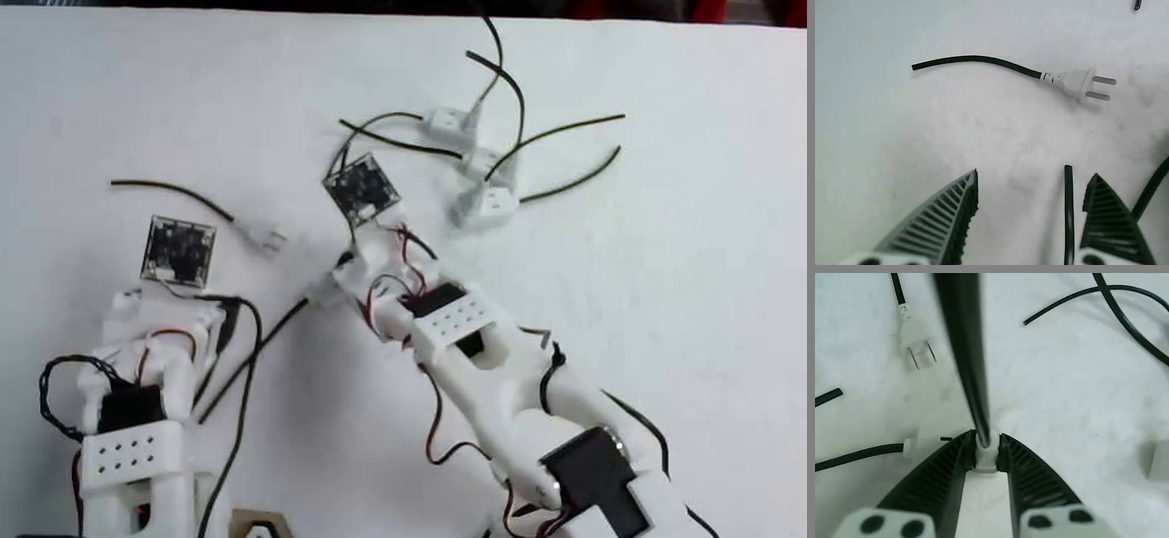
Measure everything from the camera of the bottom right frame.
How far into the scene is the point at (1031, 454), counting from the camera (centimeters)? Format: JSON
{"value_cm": 11.5}
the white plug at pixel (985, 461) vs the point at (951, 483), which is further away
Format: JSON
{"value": "white plug at pixel (985, 461)"}
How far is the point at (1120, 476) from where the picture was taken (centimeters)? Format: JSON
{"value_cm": 16.0}
